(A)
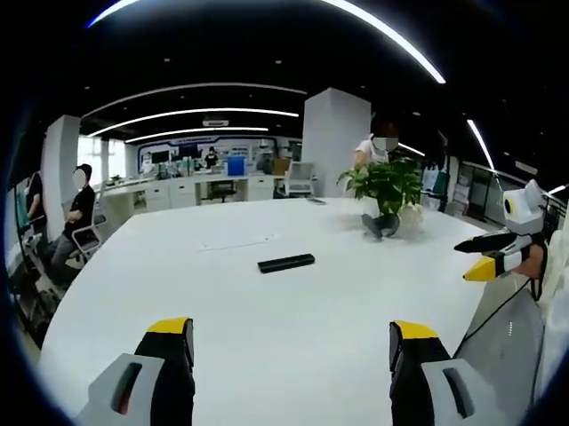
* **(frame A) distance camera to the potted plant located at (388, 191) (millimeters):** 683
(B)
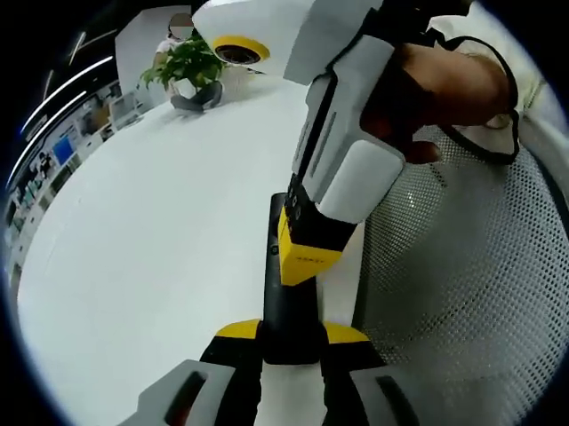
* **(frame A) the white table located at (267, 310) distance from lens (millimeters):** 323
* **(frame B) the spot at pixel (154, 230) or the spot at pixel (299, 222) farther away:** spot at pixel (154, 230)
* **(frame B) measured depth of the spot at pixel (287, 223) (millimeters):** 98
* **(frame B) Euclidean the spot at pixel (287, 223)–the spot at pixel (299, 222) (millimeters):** 21
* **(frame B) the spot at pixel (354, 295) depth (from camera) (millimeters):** 135
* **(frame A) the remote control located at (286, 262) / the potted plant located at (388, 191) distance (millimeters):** 513
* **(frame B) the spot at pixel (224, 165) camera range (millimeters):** 245
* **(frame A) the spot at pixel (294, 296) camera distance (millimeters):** 365
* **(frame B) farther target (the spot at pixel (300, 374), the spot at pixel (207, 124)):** spot at pixel (207, 124)
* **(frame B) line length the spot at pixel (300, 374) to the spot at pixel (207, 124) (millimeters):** 477
